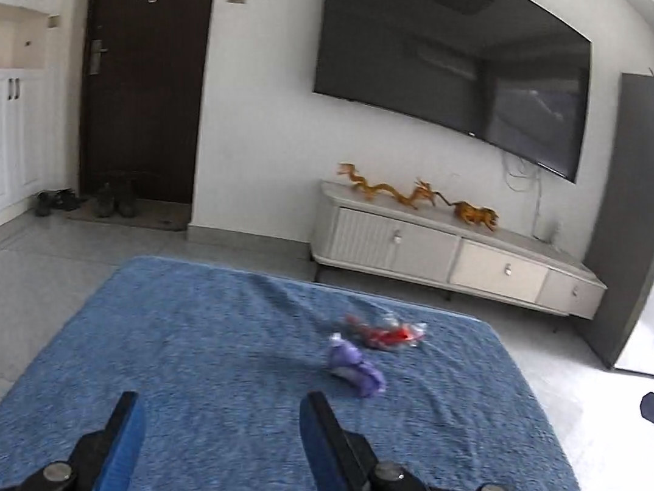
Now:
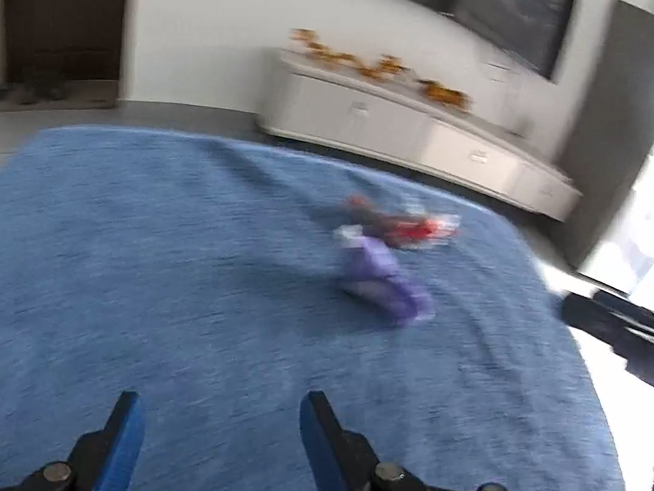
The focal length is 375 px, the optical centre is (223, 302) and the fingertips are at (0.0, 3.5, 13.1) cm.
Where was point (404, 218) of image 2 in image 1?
[383, 329]
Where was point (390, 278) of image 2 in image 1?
[359, 365]
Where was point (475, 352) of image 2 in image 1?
[428, 415]
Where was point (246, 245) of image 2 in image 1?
[268, 346]
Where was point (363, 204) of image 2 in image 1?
[355, 321]
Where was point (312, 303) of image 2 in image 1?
[306, 381]
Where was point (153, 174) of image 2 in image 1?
[212, 297]
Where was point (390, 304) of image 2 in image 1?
[362, 383]
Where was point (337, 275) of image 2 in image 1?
[326, 364]
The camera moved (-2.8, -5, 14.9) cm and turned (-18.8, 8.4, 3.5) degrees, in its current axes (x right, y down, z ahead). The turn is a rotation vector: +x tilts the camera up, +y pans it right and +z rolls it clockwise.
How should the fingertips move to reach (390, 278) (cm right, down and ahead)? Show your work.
Match in image 1: (359, 365)
Lens distortion: small
Corrected for the turn = (359, 365) rotated by (18.8, -8.4, -3.5) degrees = (299, 234)
Disparity in x = 299 - 390 = -91 px
Pixels from centre = 299 - 223 = 76 px
Depth = (focal length * move right - pixels from centre * move ahead) / disparity = (375 * (-2.8) - 76 * 14.9) / (-91) = (-1050 - 1132.4) / (-91) = -2182.4 / (-91) = 24.0 cm
Right of the camera: about 11.5 cm
Down from the camera: about -1.6 cm
From the fingertips = (right, down, depth) - fingertips = (11.5, -1.6, 24.0) - (0.0, 3.5, 13.1) = (11.5, -5.1, 10.9) cm
Between the fingers? no
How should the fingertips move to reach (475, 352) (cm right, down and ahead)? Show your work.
Match in image 1: (428, 415)
Lens distortion: too large to triangulate
Depth by eye: about 23.9 cm
Right of the camera: about 19.4 cm
Down from the camera: about 3.9 cm
From the fingertips = (right, down, depth) - fingertips = (19.4, 3.9, 23.9) - (0.0, 3.5, 13.1) = (19.4, 0.4, 10.8) cm
Between the fingers? no
